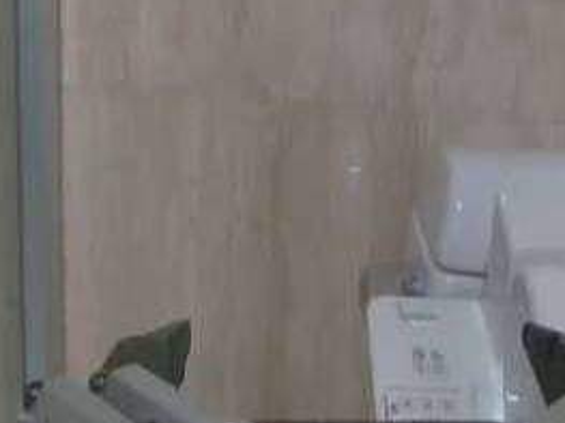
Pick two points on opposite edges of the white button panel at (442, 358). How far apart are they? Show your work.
Real span ≈ 9.0 cm
Opposite edges: (370, 358), (499, 358)
Span in the image = 499 - 370 = 129 px
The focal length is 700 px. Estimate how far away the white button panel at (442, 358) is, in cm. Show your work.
Distance from the camera = focal length × real span / span in the image = 700 × 9.0 / 129 = 48.8 cm
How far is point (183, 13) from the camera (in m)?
0.700
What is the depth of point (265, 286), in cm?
74.3
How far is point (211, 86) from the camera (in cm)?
71.2
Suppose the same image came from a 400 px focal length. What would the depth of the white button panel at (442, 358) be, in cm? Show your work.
Distance from the camera = focal length × real span / span in the image = 400 × 9.0 / 129 = 27.9 cm
